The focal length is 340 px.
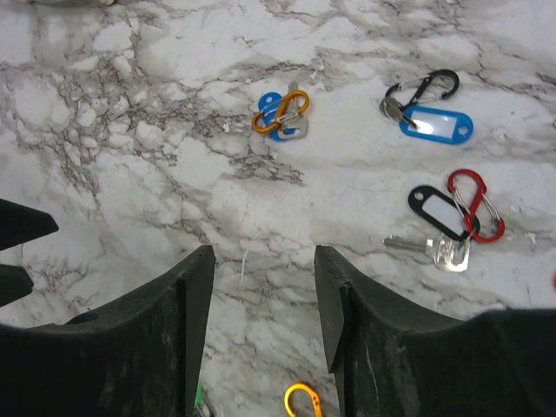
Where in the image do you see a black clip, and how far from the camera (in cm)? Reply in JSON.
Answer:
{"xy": [423, 86], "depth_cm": 24.6}

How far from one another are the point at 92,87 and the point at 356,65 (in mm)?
285

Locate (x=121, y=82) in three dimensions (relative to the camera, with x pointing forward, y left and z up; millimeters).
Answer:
(358, 168, 134)

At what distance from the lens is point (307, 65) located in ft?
0.95

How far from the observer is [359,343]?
7.5 centimetres

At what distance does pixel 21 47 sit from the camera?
43.4 cm

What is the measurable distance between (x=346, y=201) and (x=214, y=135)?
0.437ft

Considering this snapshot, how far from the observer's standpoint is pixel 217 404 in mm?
244

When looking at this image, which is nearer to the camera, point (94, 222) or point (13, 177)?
point (94, 222)

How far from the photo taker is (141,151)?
32.5 centimetres

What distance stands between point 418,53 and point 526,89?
3.10 inches

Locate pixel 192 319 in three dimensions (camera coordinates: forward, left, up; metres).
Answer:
(0.109, 0.028, -0.035)

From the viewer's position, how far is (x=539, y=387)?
0.03 meters

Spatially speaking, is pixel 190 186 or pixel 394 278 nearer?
pixel 394 278

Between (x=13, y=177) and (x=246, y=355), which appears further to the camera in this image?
(x=13, y=177)

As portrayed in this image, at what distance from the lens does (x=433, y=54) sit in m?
0.26

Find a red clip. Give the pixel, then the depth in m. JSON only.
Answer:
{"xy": [474, 205], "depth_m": 0.215}

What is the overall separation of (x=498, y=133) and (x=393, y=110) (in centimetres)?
7.0

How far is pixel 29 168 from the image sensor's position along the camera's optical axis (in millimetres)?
372
